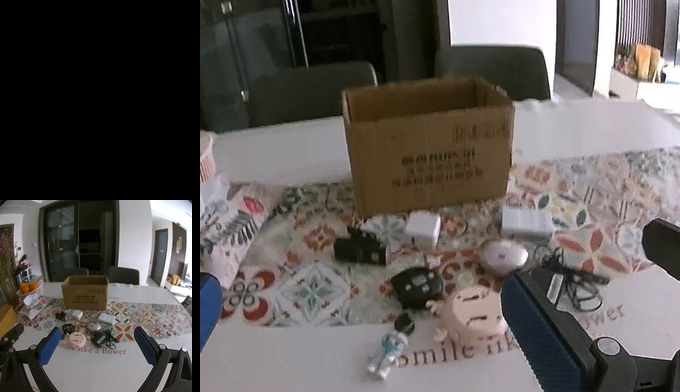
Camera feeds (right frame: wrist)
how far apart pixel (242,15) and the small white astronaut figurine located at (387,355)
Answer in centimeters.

The distance from pixel (242,15) to the small white astronaut figurine located at (387,355) is 172.2 centimeters.

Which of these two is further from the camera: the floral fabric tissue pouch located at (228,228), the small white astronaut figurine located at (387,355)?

Of the floral fabric tissue pouch located at (228,228) and the small white astronaut figurine located at (387,355), the camera is farther from the floral fabric tissue pouch.

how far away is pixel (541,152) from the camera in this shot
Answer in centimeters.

The photo places pixel (541,152) at a depth of 65.2 centimeters.

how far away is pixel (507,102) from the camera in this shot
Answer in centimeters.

Relative to the camera, pixel (507,102) sits at a depth of 47.8 centimeters.

